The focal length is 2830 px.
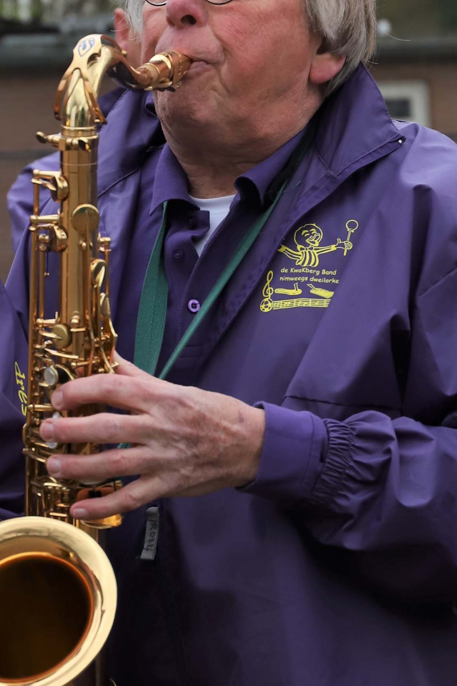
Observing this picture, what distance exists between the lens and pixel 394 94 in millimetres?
21160

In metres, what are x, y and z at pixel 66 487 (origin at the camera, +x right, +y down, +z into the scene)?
(-0.21, 0.18, 3.62)

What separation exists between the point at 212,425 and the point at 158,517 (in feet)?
1.57

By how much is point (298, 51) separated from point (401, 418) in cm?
71

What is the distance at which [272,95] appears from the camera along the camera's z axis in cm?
406

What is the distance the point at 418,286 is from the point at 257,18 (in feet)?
1.79

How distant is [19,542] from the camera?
11.8 ft

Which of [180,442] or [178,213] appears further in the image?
[178,213]

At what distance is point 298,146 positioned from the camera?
161 inches

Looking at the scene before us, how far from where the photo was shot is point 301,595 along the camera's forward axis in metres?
3.58

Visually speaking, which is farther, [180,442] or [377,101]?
[377,101]

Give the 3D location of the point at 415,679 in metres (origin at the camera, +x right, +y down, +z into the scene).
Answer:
(0.24, 0.42, 3.57)

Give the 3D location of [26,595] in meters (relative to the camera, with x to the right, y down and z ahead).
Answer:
(-0.26, 0.32, 3.65)

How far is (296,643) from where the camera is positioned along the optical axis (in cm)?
355

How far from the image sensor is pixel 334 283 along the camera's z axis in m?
3.77

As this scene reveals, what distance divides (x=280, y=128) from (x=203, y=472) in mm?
859

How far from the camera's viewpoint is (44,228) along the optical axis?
153 inches

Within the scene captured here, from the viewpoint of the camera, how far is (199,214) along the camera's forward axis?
420cm

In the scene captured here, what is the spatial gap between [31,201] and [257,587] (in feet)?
7.65

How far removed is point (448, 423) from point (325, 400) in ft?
0.55
